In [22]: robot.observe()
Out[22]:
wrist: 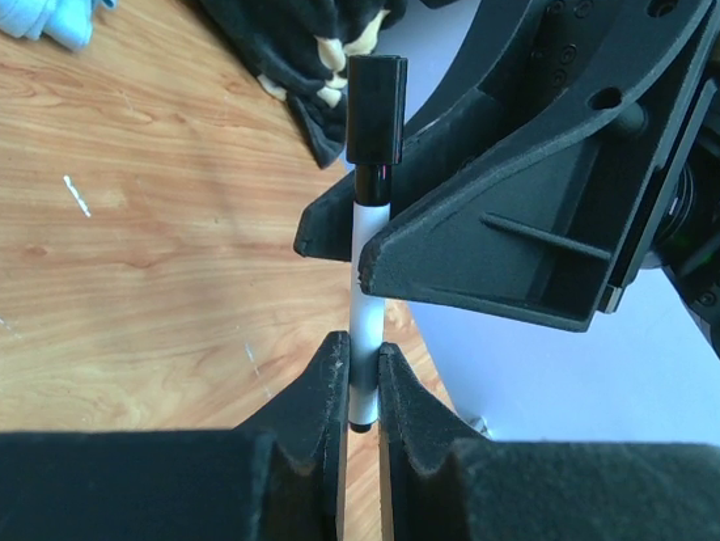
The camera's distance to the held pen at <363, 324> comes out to 0.134 meters.
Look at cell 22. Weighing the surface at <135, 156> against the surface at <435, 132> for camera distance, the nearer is the surface at <435, 132>.
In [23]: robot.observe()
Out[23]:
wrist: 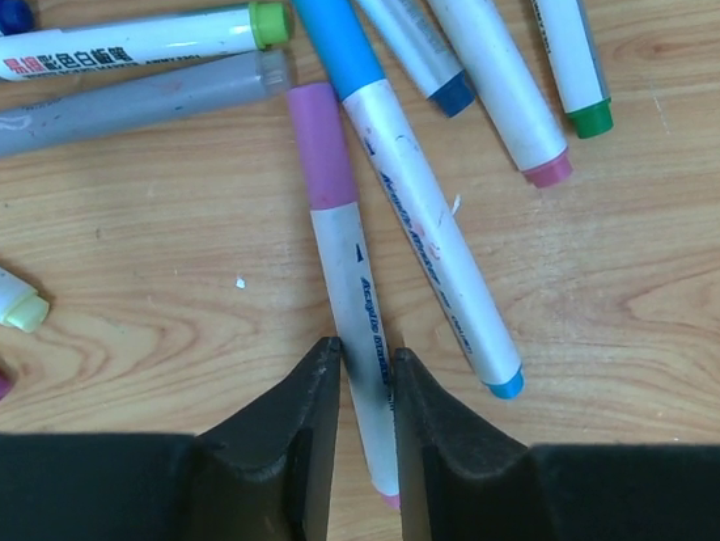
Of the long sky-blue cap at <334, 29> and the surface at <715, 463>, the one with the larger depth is the long sky-blue cap at <334, 29>.
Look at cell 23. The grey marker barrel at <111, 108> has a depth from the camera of 0.128 meters.
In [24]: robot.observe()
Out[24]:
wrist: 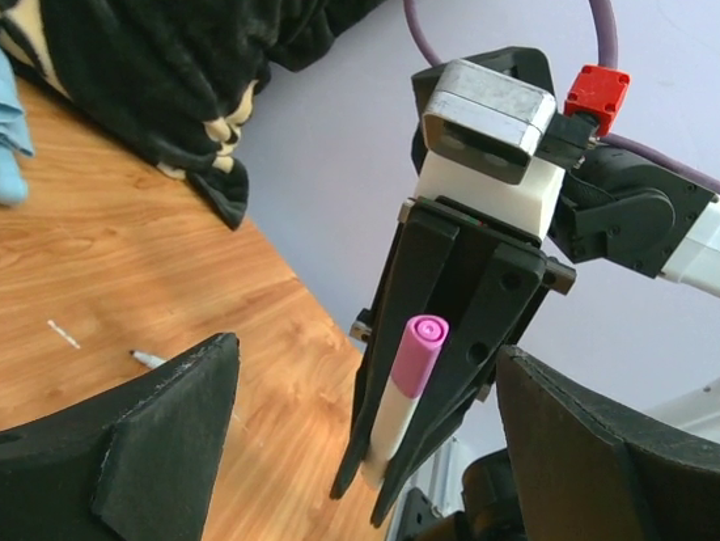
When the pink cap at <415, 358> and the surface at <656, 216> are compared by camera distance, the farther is the surface at <656, 216>.
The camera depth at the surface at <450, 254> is 0.217 meters.
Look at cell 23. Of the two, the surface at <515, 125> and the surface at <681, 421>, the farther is the surface at <681, 421>.
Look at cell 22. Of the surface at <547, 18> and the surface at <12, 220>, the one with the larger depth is the surface at <12, 220>.
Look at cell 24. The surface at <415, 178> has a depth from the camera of 0.701 meters.
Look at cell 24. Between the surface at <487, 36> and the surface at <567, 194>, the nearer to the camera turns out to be the surface at <567, 194>.
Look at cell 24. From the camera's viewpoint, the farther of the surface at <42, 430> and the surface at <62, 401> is the surface at <62, 401>.
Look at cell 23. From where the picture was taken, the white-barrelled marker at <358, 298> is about 0.138 meters away.
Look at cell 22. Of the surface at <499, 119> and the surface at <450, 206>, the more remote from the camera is the surface at <499, 119>.
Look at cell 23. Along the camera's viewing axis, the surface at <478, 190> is 0.139 meters out.
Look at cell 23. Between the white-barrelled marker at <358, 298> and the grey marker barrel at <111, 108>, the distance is 0.078 meters.
